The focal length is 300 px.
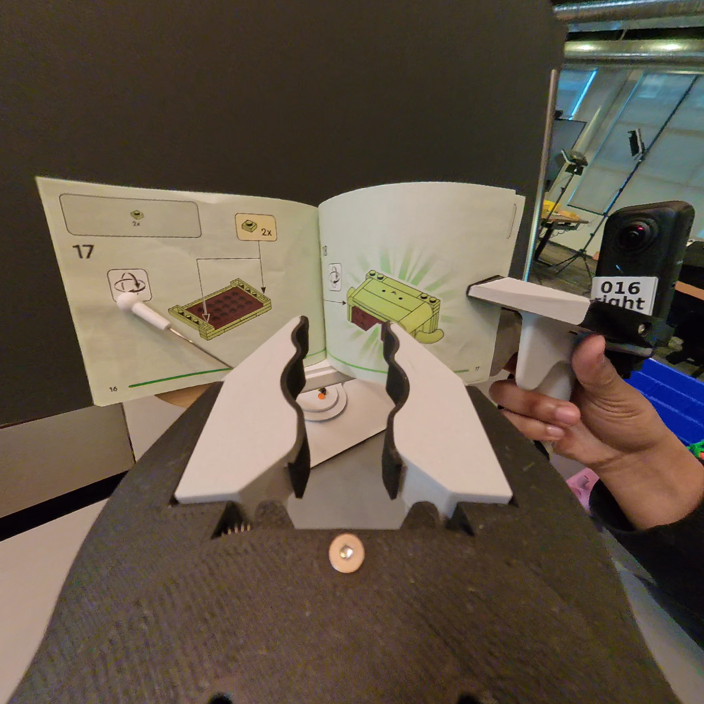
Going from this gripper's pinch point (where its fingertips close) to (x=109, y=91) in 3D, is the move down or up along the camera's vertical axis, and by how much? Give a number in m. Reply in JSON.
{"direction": "up", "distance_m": 0.097}

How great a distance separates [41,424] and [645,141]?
7.655 meters

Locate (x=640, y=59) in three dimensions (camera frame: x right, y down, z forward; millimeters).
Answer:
(4176, -4224, 4272)

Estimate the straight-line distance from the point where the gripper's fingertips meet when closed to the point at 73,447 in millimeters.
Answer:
296

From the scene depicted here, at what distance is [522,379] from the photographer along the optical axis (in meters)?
0.172

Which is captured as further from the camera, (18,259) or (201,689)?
(18,259)

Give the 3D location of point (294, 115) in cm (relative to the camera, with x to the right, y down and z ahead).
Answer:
(-3.3, -13.5, 16.9)

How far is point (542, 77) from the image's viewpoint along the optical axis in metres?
0.282

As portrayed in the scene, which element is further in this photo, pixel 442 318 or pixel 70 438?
pixel 70 438

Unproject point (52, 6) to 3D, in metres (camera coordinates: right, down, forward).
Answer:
(-0.115, -0.133, 0.113)

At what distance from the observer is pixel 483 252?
0.493 feet

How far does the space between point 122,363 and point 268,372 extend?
10.0 centimetres

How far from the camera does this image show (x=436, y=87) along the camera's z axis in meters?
0.217

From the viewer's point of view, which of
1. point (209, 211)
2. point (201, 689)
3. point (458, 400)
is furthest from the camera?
point (209, 211)

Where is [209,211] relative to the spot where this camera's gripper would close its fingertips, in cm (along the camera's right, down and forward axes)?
(-7.4, -5.9, 0.2)

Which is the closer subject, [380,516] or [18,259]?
[18,259]

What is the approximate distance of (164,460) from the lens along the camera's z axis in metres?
0.070

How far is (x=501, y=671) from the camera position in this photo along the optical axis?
3.9 cm

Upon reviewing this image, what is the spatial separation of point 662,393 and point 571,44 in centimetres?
709.3

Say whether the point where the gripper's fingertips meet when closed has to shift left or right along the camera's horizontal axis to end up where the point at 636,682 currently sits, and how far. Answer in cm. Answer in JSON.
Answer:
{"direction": "right", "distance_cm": 3.9}

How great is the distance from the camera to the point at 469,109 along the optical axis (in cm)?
24.1

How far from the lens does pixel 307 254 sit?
0.186m

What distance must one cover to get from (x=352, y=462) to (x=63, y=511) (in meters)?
0.243

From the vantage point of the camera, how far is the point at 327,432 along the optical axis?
337 millimetres

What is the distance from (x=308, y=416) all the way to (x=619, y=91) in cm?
756.9

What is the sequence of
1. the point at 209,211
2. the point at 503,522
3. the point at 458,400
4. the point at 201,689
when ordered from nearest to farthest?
the point at 201,689, the point at 503,522, the point at 458,400, the point at 209,211

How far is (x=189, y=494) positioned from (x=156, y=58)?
0.184 meters
